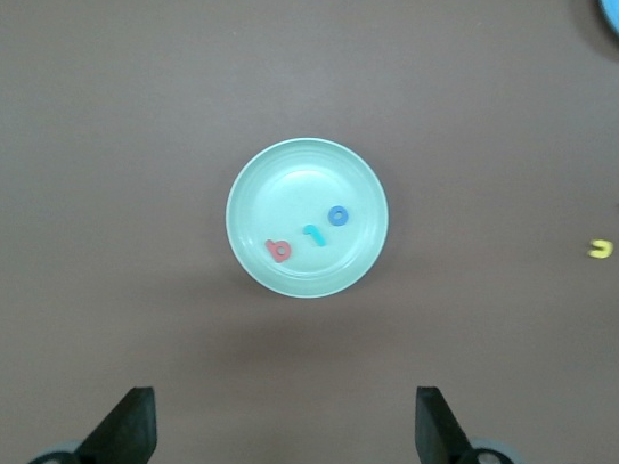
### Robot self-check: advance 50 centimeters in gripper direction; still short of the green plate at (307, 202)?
no

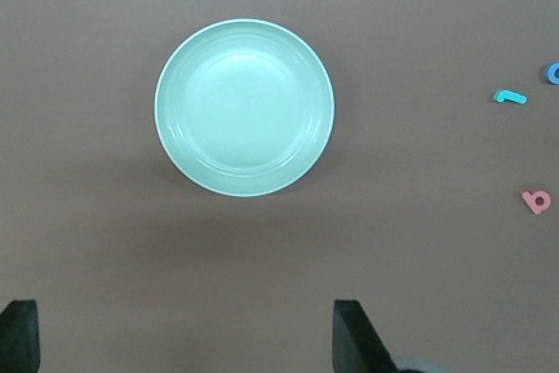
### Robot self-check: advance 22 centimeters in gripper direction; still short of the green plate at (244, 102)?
yes

